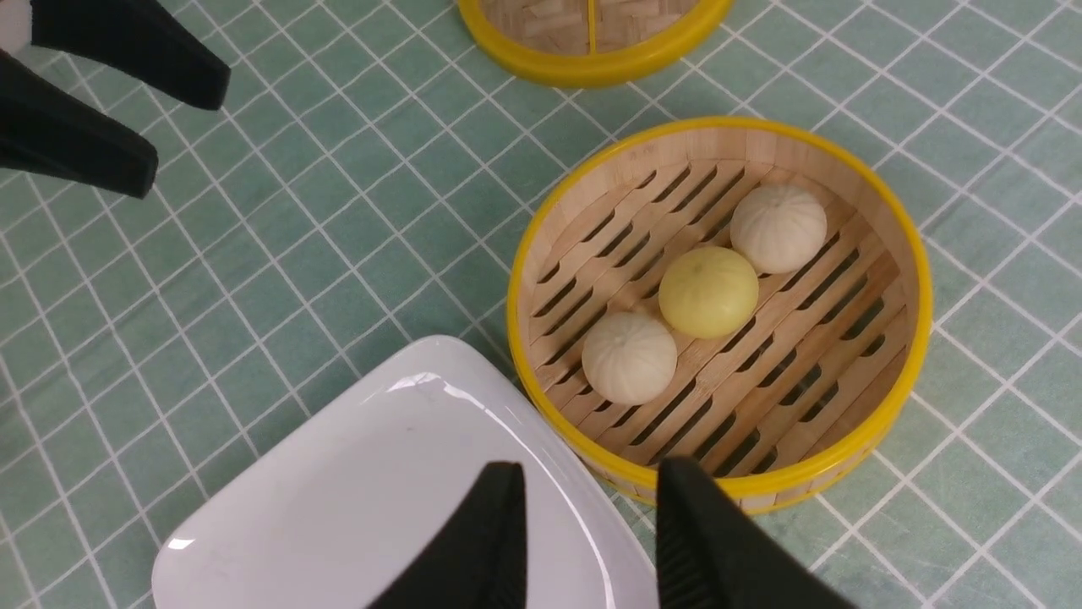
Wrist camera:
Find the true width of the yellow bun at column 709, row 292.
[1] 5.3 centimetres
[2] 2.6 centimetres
1

